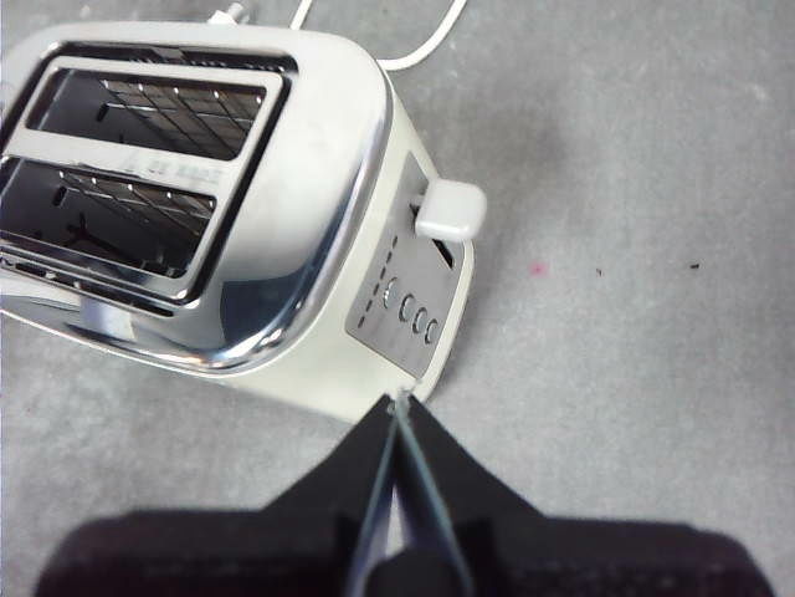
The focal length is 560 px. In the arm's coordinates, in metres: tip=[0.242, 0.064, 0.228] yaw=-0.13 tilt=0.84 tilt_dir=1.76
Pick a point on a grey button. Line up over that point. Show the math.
Grey button: pixel (431, 330)
Spot straight below the gripper: (528, 487)
Error right in the image: about -0.037 m
Error up in the image: about 0.076 m
Image right, in the arm's axes = (cos(yaw), sin(yaw)) = (cos(-0.13), sin(-0.13)) = (0.992, -0.130)
Image up, in the arm's axes = (-sin(yaw), cos(yaw)) = (0.130, 0.992)
Move = error right * image right + error up * image up = -0.037 * (0.992, -0.130) + 0.076 * (0.130, 0.992) = (-0.027, 0.080) m
New position = tip + move = (0.242, 0.064) + (-0.027, 0.080) = (0.215, 0.144) m
Length of the move = sqrt((-0.027)^2 + 0.080^2) = 0.084 m
Already lined up (within 0.02 m)? 0.084 >= 0.02, so no
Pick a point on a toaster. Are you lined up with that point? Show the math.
Toaster: pixel (230, 212)
Spot straight below the gripper: (528, 487)
Error right in the image: about -0.085 m
Error up in the image: about 0.088 m
Image right, in the arm's axes = (cos(yaw), sin(yaw)) = (cos(-0.13), sin(-0.13)) = (0.992, -0.130)
Image up, in the arm's axes = (-sin(yaw), cos(yaw)) = (0.130, 0.992)
Move = error right * image right + error up * image up = -0.085 * (0.992, -0.130) + 0.088 * (0.130, 0.992) = (-0.073, 0.098) m
New position = tip + move = (0.242, 0.064) + (-0.073, 0.098) = (0.169, 0.162) m
Length of the move = sqrt((-0.073)^2 + 0.098^2) = 0.122 m
Lined up (within 0.02 m)? 0.122 >= 0.02, so no
